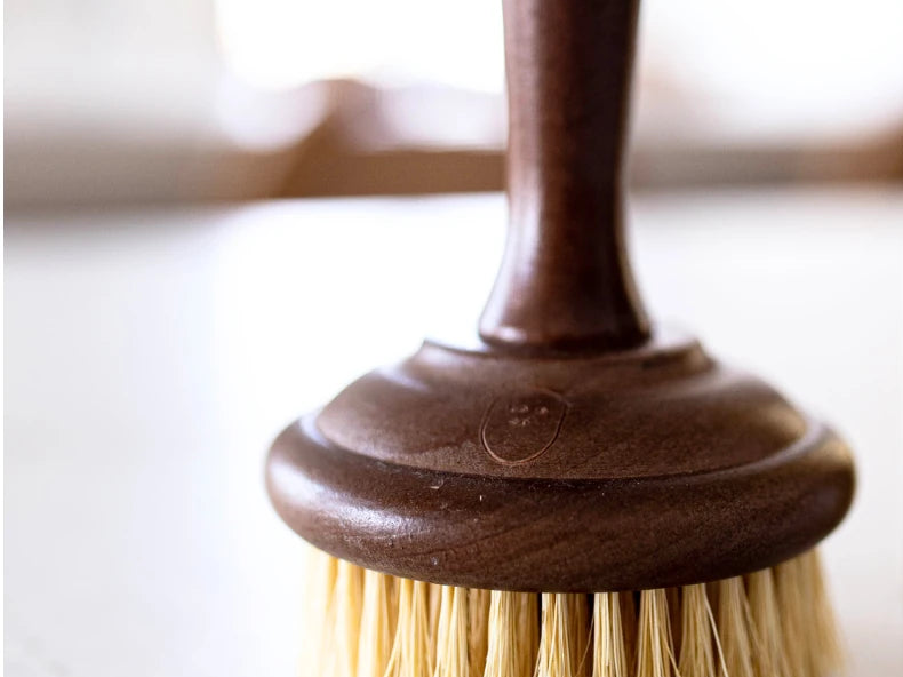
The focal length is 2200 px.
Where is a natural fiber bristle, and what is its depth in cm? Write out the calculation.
Location: (562, 668)
Opposite edges: (302, 668), (837, 663)
Size in pixels = √((837 - 302)² + (668 - 663)²) = 535 px
True size ≈ 6.6 cm
Depth = focal length × true size / size in pixels = 2200 × 6.6 / 535 = 27.1 cm
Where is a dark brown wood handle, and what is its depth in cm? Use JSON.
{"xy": [572, 6], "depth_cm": 27.5}
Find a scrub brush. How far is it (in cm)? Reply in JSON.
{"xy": [564, 409], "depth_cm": 26.4}
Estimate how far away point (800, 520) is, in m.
0.27
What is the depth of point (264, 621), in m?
0.32
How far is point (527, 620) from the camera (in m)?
0.27
